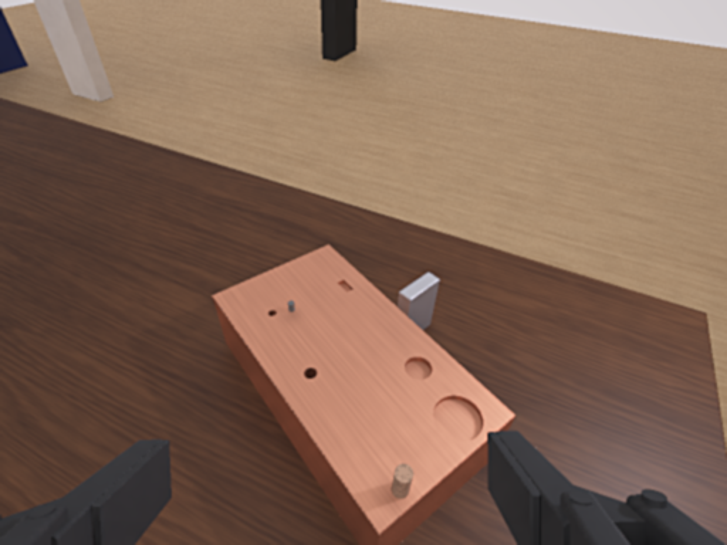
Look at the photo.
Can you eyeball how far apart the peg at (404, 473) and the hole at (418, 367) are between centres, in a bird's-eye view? 3.1in
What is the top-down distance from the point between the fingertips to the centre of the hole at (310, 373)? 4.3in
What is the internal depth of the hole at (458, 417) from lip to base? 0.2in
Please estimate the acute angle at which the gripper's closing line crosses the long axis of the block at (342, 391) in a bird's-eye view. 53°
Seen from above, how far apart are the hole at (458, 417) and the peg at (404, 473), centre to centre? 2.2in
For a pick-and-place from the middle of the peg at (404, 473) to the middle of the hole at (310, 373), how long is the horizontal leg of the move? 3.6in
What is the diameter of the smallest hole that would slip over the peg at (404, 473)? 0.4in
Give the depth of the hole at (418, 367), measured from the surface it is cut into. 0.2in
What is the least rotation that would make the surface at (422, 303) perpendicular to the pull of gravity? 90°
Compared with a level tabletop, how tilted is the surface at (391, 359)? 0°
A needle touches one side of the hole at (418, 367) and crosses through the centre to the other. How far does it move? 0.7in
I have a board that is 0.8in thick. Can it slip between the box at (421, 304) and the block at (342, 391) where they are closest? No
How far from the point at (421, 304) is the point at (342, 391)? 4.4in
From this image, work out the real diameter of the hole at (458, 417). 1.2in
